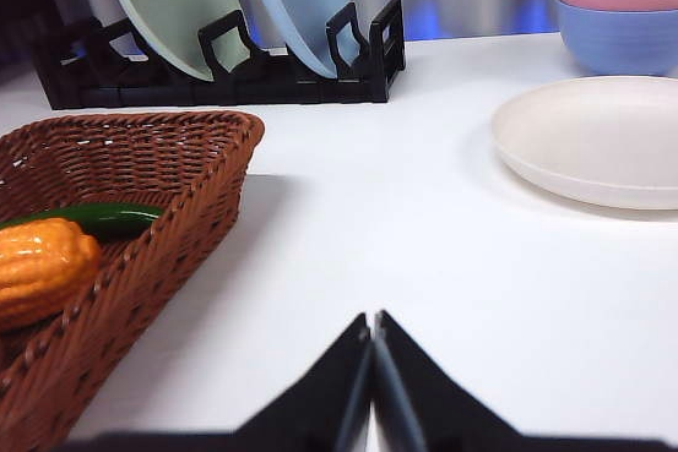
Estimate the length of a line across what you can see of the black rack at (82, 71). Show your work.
Actual size ≈ 41.8 cm
Opposite edges: (38, 74), (404, 48)
Apparent size = √((404 - 38)² + (74 - 48)²) = 367 px
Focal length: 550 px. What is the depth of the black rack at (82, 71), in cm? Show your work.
Depth = focal length × actual size / apparent size = 550 × 41.8 / 367 = 62.6 cm
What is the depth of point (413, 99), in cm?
56.9
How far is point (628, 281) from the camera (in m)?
0.298
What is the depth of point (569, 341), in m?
0.267
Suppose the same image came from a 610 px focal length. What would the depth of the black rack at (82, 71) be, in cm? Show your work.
Depth = focal length × actual size / apparent size = 610 × 41.8 / 367 = 69.5 cm
